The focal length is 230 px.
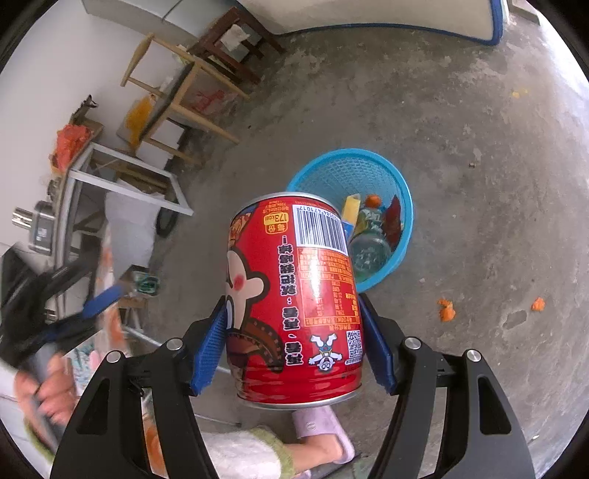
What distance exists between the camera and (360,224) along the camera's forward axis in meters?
0.422

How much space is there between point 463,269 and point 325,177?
0.345 metres

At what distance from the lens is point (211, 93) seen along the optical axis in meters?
1.096

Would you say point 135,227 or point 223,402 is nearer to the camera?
point 223,402

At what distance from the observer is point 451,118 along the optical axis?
0.419 m

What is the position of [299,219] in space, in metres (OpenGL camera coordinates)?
(0.003, 0.010, -0.093)

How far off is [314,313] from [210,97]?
147.3 cm

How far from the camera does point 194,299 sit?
93.0 centimetres

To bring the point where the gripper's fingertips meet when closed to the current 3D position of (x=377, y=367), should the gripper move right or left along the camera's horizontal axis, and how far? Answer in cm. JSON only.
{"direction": "right", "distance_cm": 3.1}

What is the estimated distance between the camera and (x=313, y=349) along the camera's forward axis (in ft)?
0.237

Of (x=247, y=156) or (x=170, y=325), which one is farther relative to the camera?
(x=170, y=325)

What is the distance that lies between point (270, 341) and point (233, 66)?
133.3 cm

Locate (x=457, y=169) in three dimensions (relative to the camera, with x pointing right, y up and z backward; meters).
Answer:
(0.385, 0.172, -0.403)

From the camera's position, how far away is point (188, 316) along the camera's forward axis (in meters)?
0.942

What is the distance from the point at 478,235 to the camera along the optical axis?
358mm

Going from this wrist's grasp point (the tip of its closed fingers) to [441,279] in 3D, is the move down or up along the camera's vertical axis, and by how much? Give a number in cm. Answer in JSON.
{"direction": "down", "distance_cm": 3.8}

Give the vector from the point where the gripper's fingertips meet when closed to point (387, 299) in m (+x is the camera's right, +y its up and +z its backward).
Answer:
(0.210, -0.089, -0.332)

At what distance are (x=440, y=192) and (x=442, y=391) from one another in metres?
0.442

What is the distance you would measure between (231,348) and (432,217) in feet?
1.615

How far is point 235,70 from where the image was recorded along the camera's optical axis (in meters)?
1.084

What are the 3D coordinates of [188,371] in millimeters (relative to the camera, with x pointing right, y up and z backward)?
(-35, -43, -62)

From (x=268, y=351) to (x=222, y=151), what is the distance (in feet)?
3.763

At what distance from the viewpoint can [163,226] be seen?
4.201ft

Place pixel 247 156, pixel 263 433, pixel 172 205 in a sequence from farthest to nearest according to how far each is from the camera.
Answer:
pixel 172 205 → pixel 247 156 → pixel 263 433

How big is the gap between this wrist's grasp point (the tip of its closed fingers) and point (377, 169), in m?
0.290

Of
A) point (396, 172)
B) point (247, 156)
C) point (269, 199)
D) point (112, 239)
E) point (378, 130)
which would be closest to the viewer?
point (269, 199)

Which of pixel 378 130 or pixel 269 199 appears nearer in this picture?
pixel 269 199
